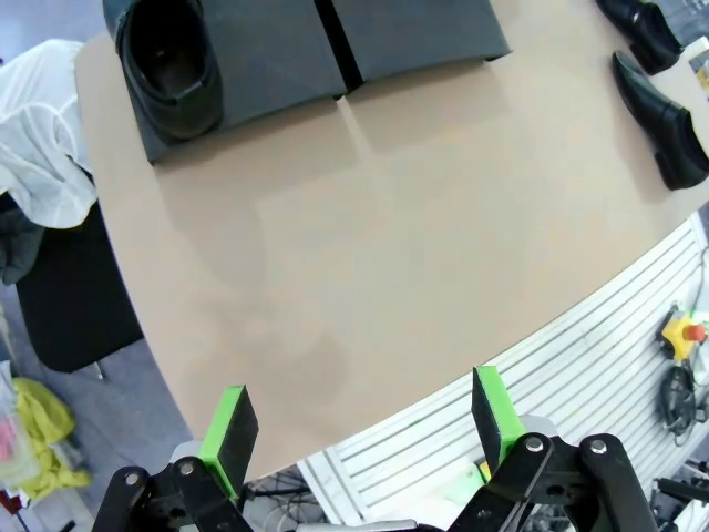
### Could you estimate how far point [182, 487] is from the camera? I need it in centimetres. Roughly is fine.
9 centimetres

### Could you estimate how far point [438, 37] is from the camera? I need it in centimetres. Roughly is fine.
40 centimetres

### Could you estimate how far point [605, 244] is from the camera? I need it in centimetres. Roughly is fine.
51 centimetres

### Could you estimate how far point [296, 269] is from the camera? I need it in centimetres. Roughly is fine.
42 centimetres

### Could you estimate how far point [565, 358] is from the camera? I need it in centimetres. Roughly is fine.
63 centimetres

